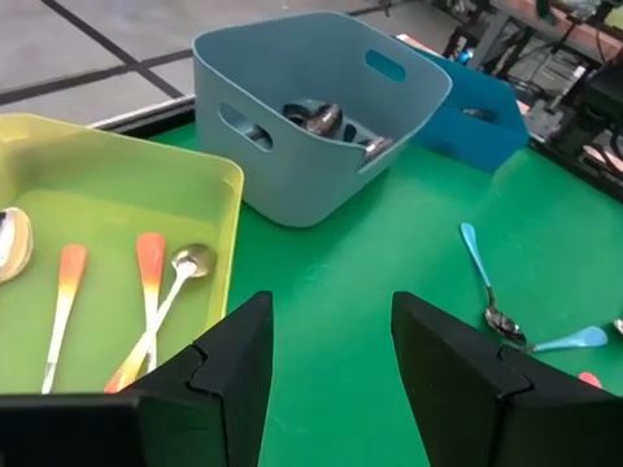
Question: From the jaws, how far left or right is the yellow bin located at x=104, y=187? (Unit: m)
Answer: That's 0.171 m to the left.

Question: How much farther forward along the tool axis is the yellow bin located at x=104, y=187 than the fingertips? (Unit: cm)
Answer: 24.8 cm.

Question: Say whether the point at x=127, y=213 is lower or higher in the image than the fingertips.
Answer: In the image, the point at x=127, y=213 appears higher than the fingertips.

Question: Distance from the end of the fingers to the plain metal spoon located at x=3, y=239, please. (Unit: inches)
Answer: Around 11.0 in to the plain metal spoon located at x=3, y=239.

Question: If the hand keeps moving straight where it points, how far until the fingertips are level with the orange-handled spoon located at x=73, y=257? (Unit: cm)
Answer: 19.1 cm ahead.

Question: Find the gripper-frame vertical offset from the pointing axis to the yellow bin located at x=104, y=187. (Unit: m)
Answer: In the gripper frame, the vertical correction needed to align with the yellow bin located at x=104, y=187 is 0.025 m down.

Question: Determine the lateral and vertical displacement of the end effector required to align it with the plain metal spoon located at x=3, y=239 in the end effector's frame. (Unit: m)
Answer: To center the plain metal spoon located at x=3, y=239 on the tool axis, the gripper moves 0.214 m to the left and 0.045 m down.

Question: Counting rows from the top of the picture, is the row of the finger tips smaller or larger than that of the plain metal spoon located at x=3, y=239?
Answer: The row number is larger for the finger tips.

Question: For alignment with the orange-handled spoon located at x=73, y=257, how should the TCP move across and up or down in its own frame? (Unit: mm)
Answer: The alignment correction needed for the orange-handled spoon located at x=73, y=257 in gripper coordinates is 176 mm to the left and 65 mm down.

